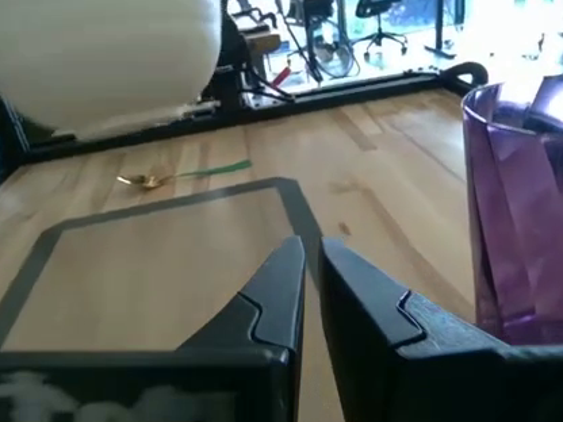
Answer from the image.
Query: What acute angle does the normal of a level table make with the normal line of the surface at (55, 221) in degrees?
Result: approx. 0°
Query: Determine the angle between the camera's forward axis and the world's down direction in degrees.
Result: approx. 60°
